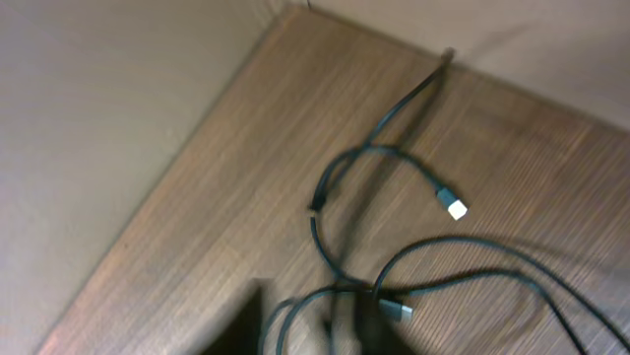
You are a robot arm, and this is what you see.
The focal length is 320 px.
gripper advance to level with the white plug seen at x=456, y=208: 19 cm
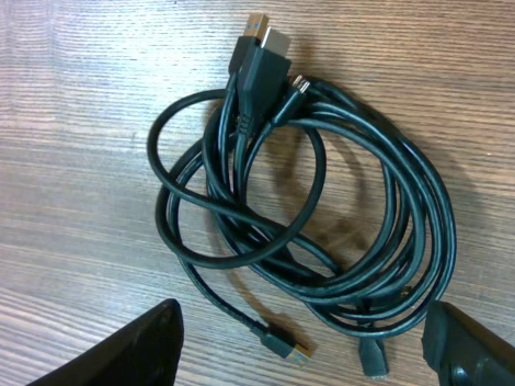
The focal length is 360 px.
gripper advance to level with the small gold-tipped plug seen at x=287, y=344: 9 cm
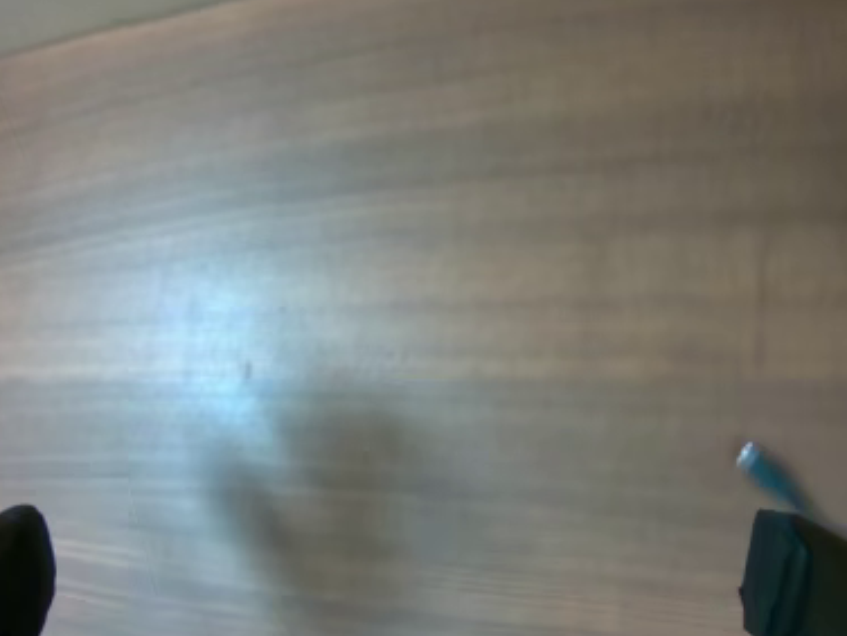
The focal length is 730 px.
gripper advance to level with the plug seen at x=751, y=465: 28 cm
